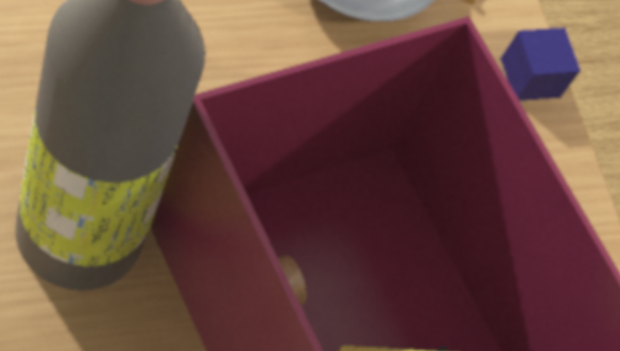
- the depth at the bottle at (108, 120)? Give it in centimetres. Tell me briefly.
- Looks like 79.4 centimetres.
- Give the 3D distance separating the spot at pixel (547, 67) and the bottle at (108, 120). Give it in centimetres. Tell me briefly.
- Looks like 44.0 centimetres.
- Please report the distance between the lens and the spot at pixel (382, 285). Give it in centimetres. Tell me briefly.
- Roughly 104.0 centimetres.
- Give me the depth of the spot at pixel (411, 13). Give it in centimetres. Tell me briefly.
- Estimated at 112.7 centimetres.
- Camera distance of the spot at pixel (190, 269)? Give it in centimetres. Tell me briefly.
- Somewhere near 96.8 centimetres.
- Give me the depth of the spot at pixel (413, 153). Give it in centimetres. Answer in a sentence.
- I'd estimate 107.0 centimetres.
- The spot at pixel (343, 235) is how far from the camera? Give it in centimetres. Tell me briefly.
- 105.2 centimetres, roughly.
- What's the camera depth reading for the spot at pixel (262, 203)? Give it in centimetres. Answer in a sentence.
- The spot at pixel (262, 203) sits about 104.8 centimetres away.
